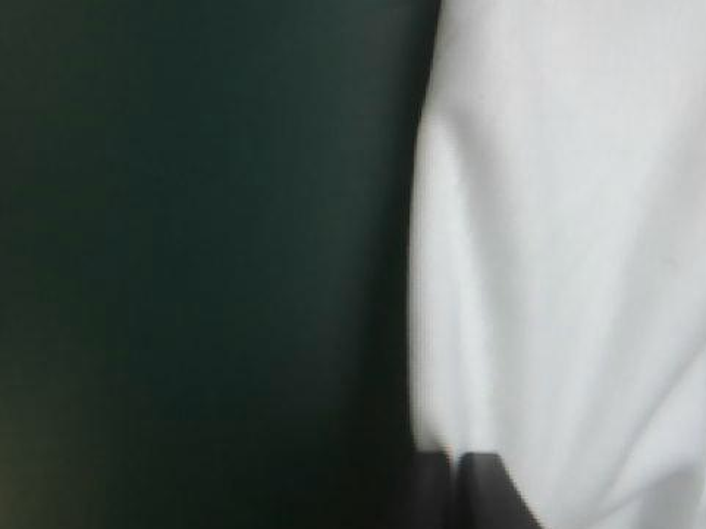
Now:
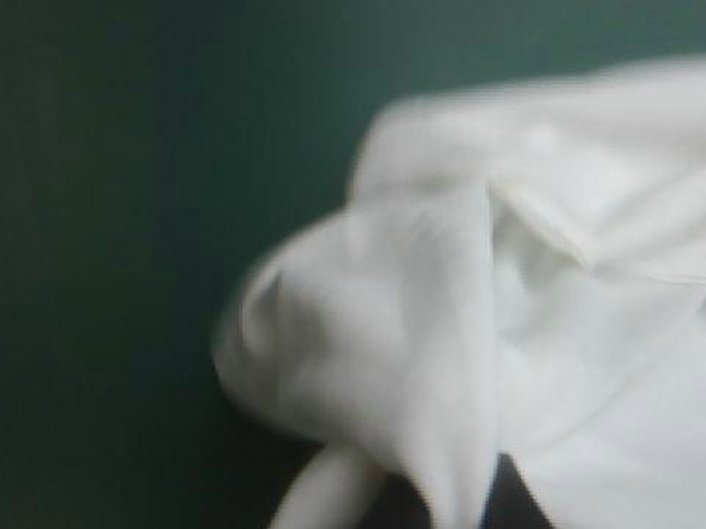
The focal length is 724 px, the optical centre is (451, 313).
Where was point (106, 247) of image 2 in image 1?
out of view
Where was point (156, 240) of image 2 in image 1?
out of view
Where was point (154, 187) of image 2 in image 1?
out of view
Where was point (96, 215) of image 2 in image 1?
out of view
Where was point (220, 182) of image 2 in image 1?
out of view
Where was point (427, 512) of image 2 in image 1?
on the gripper
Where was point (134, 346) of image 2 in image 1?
out of view
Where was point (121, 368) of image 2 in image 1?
out of view
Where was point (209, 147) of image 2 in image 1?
out of view
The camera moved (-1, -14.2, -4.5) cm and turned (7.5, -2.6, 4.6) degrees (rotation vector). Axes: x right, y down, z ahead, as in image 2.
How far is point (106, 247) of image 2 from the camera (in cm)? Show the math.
Match in image 1: out of view, so can't triangulate
Depth ≈ 29.0 cm
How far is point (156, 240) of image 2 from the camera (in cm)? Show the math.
Match in image 1: out of view, so can't triangulate
Depth ≈ 29.2 cm
